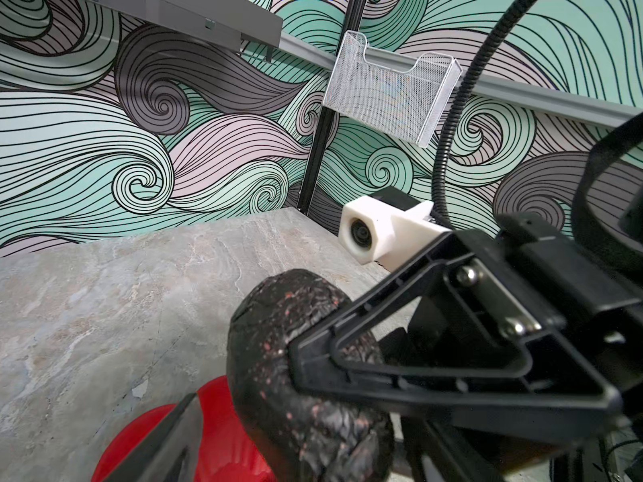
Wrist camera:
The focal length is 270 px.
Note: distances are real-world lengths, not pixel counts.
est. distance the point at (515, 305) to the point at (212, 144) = 630 mm
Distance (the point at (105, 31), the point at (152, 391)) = 479 mm
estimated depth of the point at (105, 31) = 383 mm
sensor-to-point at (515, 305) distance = 89 mm
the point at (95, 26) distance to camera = 374 mm
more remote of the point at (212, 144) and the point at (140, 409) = the point at (212, 144)
